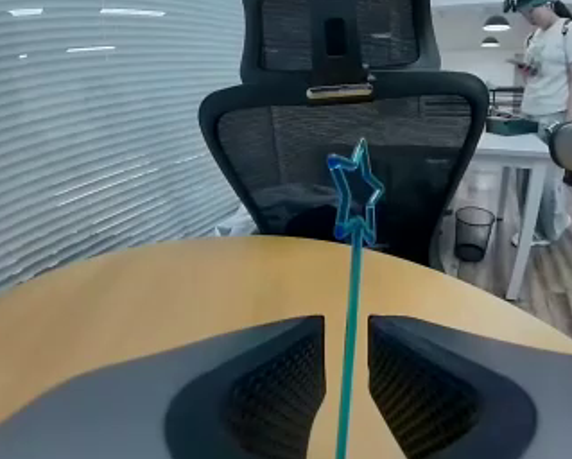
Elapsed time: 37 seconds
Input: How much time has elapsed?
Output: 37 seconds have elapsed.
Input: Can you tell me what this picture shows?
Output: A gripper's two dark jaws are on either side of a thin teal stick topped with a star outline, above a light wooden table with a black mesh office chair behind it.
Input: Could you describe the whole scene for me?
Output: A teal star-topped stick stands out between two dark gripper jaws over a wooden table with a curved edge. Behind the table is a black mesh office chair, with white window blinds to the left. On the right, a person in light clothing stands near a white table and a dark wastebasket.
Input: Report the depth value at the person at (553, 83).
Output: around 0.839 m
